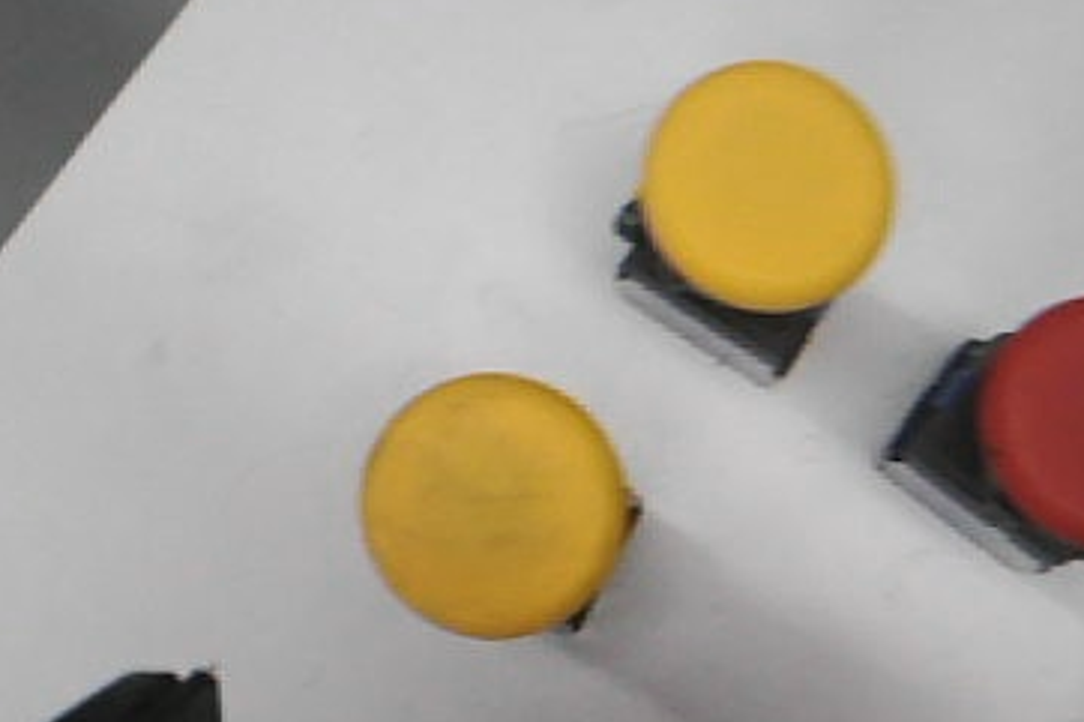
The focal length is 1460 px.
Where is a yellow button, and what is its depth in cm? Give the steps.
Pixel: (765, 199)
Opposite edges: (658, 132), (883, 244)
Size in pixels = sqrt((883 - 658)^2 + (244 - 132)^2) = 251 px
True size: about 3.7 cm
Depth = focal length * true size / size in pixels = 1460 * 3.7 / 251 = 21.5 cm
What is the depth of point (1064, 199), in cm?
29.7
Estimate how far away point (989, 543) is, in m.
0.274
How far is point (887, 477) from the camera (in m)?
0.286
